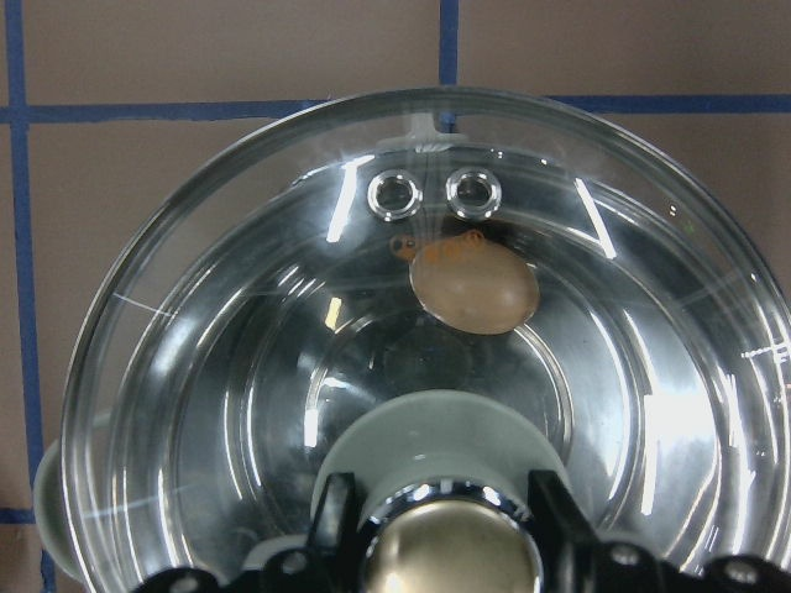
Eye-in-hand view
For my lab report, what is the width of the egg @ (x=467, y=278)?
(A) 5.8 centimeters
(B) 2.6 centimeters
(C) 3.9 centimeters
(A)
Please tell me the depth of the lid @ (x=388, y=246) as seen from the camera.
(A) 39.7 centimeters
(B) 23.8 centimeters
(B)
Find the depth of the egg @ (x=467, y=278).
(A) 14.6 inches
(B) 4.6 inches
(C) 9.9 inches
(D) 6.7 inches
(C)
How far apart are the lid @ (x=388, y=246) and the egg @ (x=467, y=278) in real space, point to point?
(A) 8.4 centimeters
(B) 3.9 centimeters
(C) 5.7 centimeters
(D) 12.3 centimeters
(B)
